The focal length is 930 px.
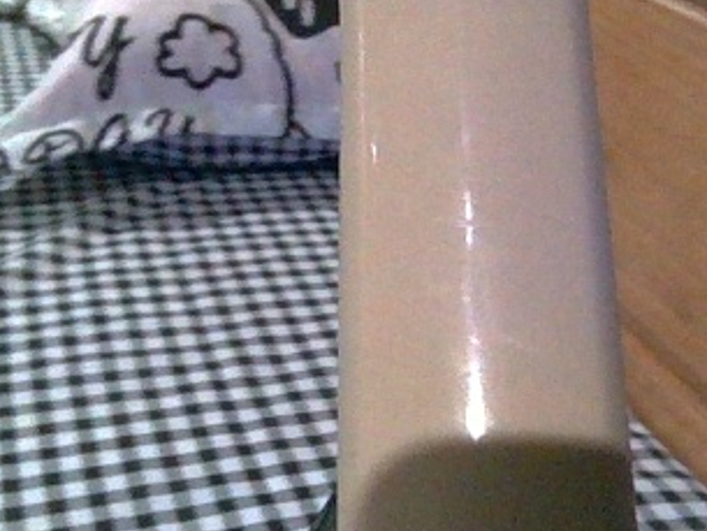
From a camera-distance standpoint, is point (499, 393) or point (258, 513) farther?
point (258, 513)

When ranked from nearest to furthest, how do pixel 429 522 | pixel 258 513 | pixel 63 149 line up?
1. pixel 429 522
2. pixel 258 513
3. pixel 63 149

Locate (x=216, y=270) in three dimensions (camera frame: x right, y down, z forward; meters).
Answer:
(-0.099, 0.004, 0.674)

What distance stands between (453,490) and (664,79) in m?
0.54

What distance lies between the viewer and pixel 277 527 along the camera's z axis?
0.46 meters

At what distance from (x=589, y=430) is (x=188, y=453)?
452 mm

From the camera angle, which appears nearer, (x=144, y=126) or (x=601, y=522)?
(x=601, y=522)

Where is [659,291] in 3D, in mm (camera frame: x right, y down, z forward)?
(191, 16, 570)

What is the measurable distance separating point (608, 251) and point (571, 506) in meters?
0.02

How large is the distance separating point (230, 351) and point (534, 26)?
515 millimetres

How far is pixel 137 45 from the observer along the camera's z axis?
708 mm

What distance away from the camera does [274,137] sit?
0.76 m

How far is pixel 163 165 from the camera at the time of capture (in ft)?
2.64

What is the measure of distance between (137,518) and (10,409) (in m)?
0.11

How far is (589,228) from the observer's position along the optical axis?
0.258 ft

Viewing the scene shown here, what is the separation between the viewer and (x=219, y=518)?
46.1cm

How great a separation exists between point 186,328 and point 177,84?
21.7cm

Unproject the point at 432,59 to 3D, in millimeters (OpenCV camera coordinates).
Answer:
(7, -18, 83)

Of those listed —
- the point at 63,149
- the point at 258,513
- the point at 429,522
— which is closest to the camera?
the point at 429,522

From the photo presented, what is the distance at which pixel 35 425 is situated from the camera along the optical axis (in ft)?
1.67

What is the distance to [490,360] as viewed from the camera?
2.78 inches

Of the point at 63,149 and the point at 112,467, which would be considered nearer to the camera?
the point at 112,467

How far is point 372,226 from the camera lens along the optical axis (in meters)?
0.08
